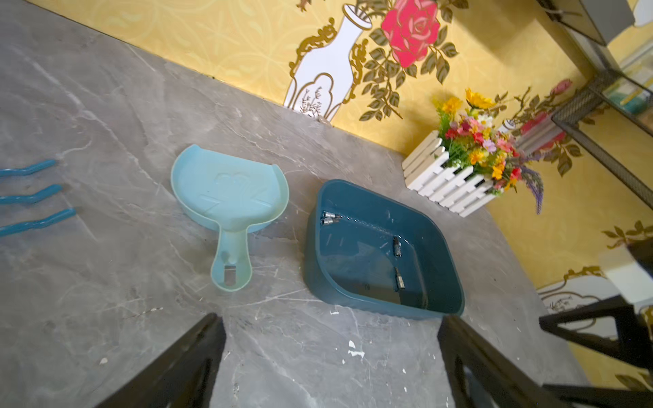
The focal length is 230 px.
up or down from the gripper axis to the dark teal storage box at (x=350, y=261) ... down
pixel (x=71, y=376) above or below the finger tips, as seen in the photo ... below
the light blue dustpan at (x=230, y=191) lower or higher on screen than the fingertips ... higher
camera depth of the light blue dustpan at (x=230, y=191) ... 0.318 m
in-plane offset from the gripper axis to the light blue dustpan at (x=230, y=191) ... left: 0.137 m, then down: 0.048 m
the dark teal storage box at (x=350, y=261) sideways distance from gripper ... right: 0.034 m
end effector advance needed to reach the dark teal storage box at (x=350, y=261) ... 0.211 m
